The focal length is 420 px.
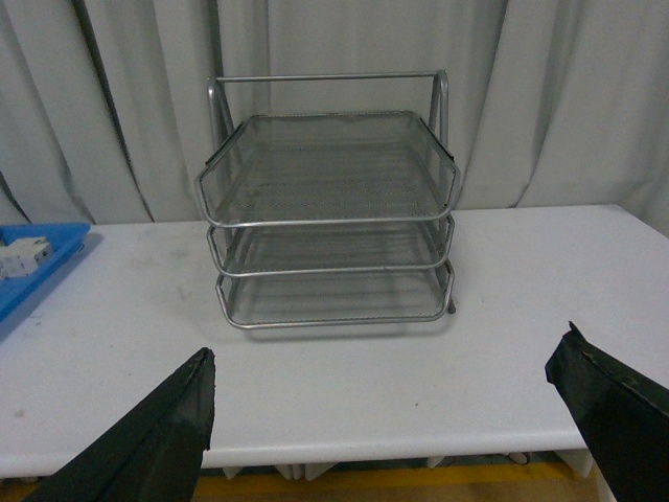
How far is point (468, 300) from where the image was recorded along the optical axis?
1.790 feet

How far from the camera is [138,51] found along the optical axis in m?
0.598

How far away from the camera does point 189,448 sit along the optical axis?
8.4 cm

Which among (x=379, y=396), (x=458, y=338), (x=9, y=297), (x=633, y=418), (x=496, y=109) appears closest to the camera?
(x=633, y=418)

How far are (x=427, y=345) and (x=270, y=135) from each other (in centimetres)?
41.7

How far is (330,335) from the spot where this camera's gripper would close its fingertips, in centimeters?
40.1

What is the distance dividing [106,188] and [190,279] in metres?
0.262

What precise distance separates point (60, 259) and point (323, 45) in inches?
20.32

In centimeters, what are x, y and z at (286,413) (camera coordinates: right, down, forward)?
(-4.6, 15.2, 39.9)

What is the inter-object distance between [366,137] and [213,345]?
41.1 centimetres

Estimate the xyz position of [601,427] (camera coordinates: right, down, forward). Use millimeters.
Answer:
(55, 35, 85)

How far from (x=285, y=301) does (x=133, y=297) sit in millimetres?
214

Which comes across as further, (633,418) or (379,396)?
(379,396)

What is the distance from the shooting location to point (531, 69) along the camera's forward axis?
634 millimetres

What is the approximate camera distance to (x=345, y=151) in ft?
2.297

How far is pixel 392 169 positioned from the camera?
0.718m

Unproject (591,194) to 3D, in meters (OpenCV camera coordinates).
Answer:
(0.462, -0.112, 0.745)

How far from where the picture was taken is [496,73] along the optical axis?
2.082ft

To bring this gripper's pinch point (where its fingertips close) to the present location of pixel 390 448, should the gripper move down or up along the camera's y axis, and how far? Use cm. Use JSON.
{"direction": "down", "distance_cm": 14.8}

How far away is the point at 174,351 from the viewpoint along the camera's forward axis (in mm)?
479

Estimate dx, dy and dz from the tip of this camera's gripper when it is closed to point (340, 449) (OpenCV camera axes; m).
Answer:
(-0.003, 0.149, 0.267)

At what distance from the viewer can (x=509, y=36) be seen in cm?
60.6

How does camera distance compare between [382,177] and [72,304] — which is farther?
[382,177]

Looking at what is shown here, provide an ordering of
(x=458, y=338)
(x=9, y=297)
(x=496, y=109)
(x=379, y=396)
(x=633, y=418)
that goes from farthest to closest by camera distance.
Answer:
(x=496, y=109) > (x=9, y=297) > (x=458, y=338) > (x=379, y=396) > (x=633, y=418)

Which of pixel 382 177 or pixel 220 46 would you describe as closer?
pixel 220 46

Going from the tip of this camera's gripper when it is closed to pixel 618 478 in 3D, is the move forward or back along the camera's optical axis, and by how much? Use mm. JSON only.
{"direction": "back", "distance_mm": 19}

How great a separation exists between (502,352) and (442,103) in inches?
14.26
